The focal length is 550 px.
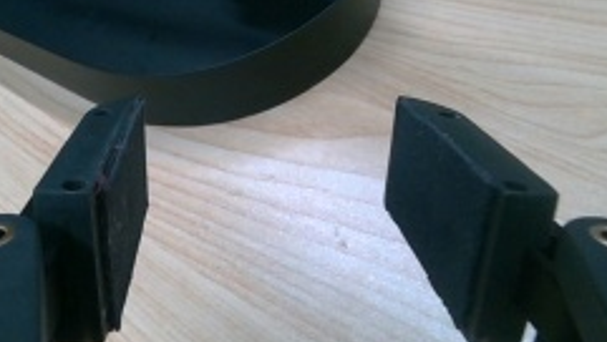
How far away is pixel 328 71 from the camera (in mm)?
216

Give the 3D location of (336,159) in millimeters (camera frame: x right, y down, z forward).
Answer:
(11, -4, 195)

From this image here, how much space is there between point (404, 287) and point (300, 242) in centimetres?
3.4

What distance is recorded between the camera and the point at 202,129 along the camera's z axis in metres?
0.213

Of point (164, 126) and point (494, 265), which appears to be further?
point (164, 126)

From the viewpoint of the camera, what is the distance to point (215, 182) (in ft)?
0.648

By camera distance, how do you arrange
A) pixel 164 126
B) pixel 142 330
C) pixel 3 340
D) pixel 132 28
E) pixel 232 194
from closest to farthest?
pixel 3 340 → pixel 142 330 → pixel 232 194 → pixel 164 126 → pixel 132 28

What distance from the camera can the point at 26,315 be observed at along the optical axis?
0.173 feet

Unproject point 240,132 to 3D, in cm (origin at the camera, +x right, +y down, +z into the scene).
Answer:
(-2.4, -1.5, 20.9)

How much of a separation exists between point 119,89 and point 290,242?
90mm

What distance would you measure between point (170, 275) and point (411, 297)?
0.245 ft

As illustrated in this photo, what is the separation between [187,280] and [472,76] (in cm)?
12.4

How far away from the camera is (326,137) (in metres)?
0.202

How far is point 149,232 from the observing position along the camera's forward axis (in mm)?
189

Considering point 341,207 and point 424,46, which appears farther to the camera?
point 424,46

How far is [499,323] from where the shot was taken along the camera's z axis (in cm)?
8.4

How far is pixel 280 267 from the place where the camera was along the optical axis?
0.174 m

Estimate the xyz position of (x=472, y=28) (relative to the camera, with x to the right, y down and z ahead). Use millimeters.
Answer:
(65, -56, 221)

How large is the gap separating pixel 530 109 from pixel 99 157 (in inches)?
6.26

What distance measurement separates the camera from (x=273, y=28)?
0.239 meters

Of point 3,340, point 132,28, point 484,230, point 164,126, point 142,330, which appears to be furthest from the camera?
point 132,28

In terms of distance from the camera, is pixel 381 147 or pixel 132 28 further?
pixel 132 28
